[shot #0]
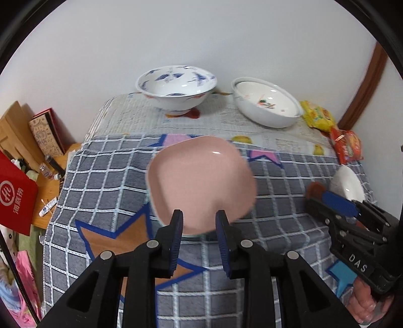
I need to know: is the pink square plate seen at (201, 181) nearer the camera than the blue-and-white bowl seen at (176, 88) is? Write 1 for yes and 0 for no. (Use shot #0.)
1
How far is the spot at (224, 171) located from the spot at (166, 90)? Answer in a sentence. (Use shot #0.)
A string stretched from the spot at (224, 171) to the spot at (166, 90) would measure 28.0 cm.
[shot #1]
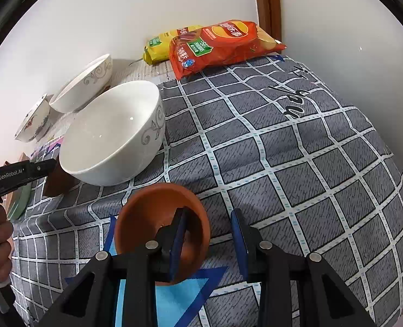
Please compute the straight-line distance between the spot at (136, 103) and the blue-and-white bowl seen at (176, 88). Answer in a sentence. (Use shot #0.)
A string stretched from the spot at (136, 103) to the blue-and-white bowl seen at (176, 88) would measure 11.6 cm.
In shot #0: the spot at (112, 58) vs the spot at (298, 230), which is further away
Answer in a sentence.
Of the spot at (112, 58) and the spot at (298, 230), the one with the larger depth is the spot at (112, 58).
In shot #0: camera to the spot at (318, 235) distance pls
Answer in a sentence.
The spot at (318, 235) appears at a camera distance of 20.0 cm.
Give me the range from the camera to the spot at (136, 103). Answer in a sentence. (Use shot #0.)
The z-distance from the camera to the spot at (136, 103) is 36.5 cm.
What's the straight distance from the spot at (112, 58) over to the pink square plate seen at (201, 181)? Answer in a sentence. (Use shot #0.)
The real-world distance between the spot at (112, 58) and the pink square plate seen at (201, 181) is approximately 42.3 cm.
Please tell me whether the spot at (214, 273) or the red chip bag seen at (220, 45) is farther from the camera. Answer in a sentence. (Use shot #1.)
Of the spot at (214, 273) and the red chip bag seen at (220, 45), the one farther from the camera is the red chip bag seen at (220, 45).
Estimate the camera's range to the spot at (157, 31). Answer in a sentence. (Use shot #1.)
The spot at (157, 31) appears at a camera distance of 35.0 cm.
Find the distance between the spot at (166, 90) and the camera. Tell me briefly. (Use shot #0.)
The depth of the spot at (166, 90) is 36.3 cm.
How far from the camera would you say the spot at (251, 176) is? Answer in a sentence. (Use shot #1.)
Seen from the camera, the spot at (251, 176) lies at a depth of 13.4 cm.
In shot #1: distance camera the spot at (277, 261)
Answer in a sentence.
In camera coordinates, the spot at (277, 261) has a depth of 6.0 cm.
